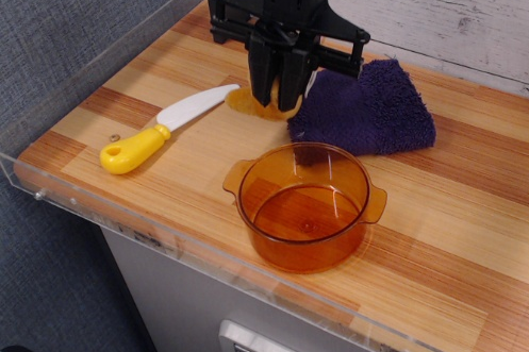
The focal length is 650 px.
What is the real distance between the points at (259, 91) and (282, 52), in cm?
3.2
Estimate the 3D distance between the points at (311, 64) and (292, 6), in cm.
3.7
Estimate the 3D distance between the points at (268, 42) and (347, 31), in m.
0.050
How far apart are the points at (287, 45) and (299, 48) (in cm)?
1.3
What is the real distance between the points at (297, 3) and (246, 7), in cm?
3.5
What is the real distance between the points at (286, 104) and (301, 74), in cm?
2.8
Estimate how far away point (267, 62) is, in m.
0.407
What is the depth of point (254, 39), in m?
0.395
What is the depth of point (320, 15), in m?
0.396
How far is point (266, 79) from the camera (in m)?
0.418
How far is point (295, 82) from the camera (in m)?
0.406
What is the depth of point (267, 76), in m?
0.418
